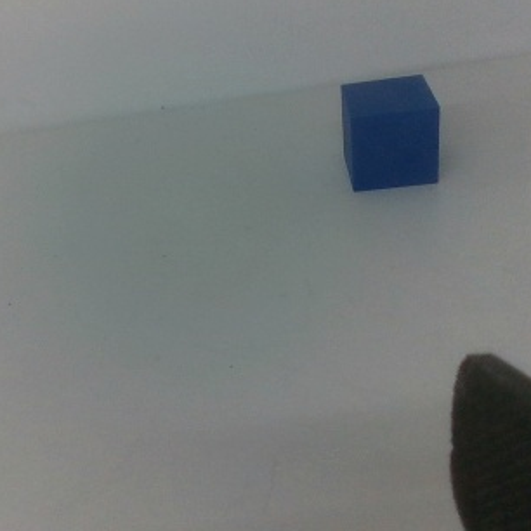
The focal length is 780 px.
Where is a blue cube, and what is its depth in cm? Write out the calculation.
Location: (389, 106)
Edge pixels: (386, 80), (397, 187)
Size in pixels = √((397 - 386)² + (187 - 80)²) = 108 px
Real size ≈ 6.5 cm
Depth = focal length · real size / size in pixels = 780 · 6.5 / 108 = 46.9 cm
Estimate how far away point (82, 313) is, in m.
0.422
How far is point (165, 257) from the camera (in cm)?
45.3
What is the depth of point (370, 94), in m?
0.466
